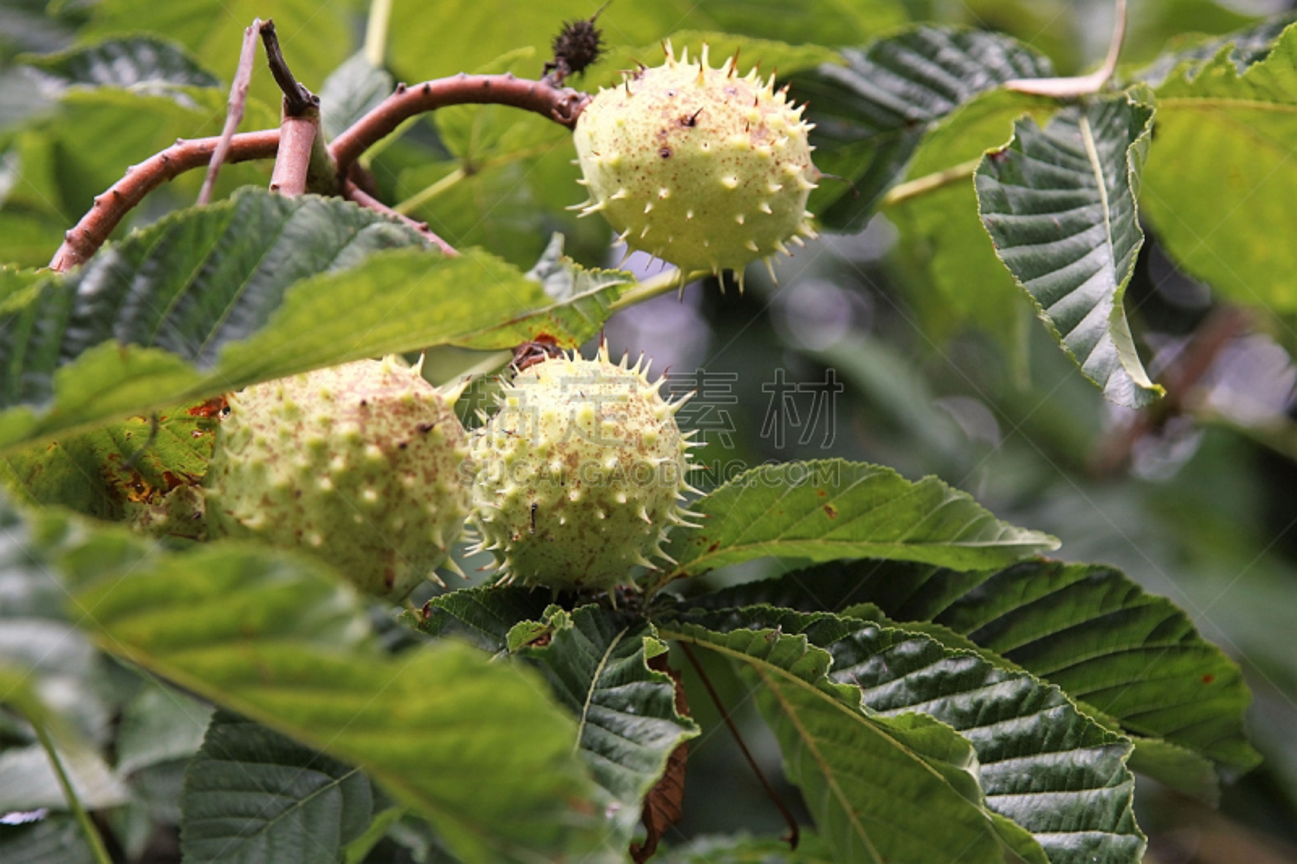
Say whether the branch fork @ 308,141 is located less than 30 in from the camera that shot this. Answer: yes
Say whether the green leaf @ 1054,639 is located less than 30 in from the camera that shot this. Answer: yes
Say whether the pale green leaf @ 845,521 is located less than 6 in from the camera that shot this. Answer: no
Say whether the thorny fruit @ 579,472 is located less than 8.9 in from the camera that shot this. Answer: no
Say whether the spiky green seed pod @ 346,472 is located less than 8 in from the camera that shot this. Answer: no
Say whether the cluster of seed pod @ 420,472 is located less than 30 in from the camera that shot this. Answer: yes
